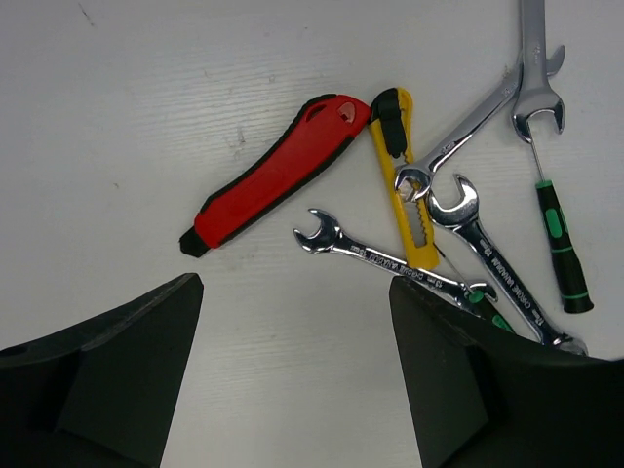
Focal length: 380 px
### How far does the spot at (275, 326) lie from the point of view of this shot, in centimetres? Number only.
28.4

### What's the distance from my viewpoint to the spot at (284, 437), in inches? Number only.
11.6

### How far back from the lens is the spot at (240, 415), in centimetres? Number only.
29.3

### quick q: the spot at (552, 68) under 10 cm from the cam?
no

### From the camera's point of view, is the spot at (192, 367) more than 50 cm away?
no

